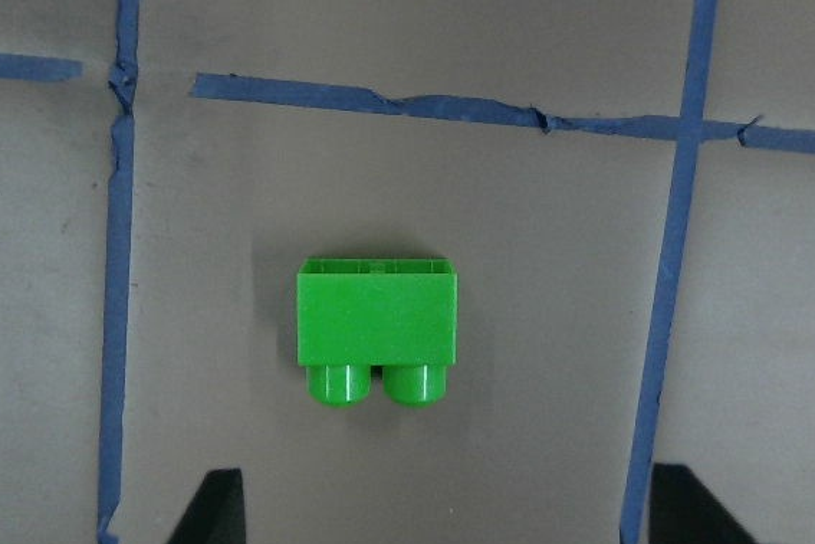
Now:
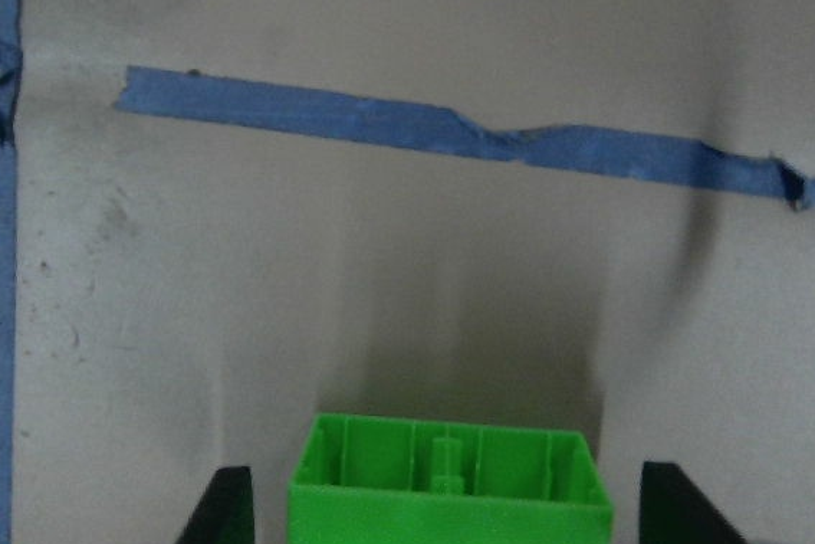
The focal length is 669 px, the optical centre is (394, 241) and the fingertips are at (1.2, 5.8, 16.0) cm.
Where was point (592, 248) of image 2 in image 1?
[443, 159]
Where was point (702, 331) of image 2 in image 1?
[496, 200]
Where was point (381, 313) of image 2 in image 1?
[335, 203]
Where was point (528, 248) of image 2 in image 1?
[410, 161]
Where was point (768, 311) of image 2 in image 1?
[528, 187]
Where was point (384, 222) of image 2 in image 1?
[336, 152]
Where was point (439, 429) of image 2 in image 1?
[372, 261]
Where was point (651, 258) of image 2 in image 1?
[473, 162]
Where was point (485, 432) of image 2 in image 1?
[397, 262]
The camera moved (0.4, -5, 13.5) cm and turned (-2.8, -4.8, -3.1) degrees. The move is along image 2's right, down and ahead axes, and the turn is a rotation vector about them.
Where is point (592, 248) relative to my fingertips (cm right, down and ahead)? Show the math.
In image 1: (443, 159)
Lens distortion: small
Corrected for the turn = (443, 159) rotated by (2.8, 4.8, 3.1) degrees = (506, 129)
Disparity in y = 129 - 248 = -119 px
Pixels from centre = 129 - 241 = -112 px
Depth = (focal length × move down - pixels from centre × move ahead) / disparity = (669 × (-5) - (-112) × 13.5) / (-119) = (-3345 - (-1512)) / (-119) = -1833 / (-119) = 15.4 cm
Right of the camera = (x - centre x) × depth / focal length = (592 - 394) × 15.4 / 669 = 4.6 cm
Down from the camera = (y - centre y) × depth / focal length = (248 - 241) × 15.4 / 669 = 0.2 cm
Offset = (right, down, depth) - fingertips = (4.6, 0.2, 15.4) - (1.2, 5.8, 16.0) = (3.4, -5.6, -0.6) cm
Would closing now pinch that exact spot? no
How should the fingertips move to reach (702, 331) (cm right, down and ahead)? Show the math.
In image 1: (496, 200)
Lens distortion: small
Corrected for the turn = (496, 200) rotated by (2.8, 4.8, 3.1) degrees = (558, 173)
Disparity in y = 173 - 331 = -158 px
Pixels from centre = 173 - 241 = -68 px
Depth = (focal length × move down - pixels from centre × move ahead) / disparity = (669 × (-5) - (-68) × 13.5) / (-158) = (-3345 - (-918)) / (-158) = -2427 / (-158) = 15.4 cm
Right of the camera = (x - centre x) × depth / focal length = (702 - 394) × 15.4 / 669 = 7.1 cm
Down from the camera = (y - centre y) × depth / focal length = (331 - 241) × 15.4 / 669 = 2.1 cm
Offset = (right, down, depth) - fingertips = (7.1, 2.1, 15.4) - (1.2, 5.8, 16.0) = (5.9, -3.7, -0.6) cm
Would closing now pinch that exact spot? no
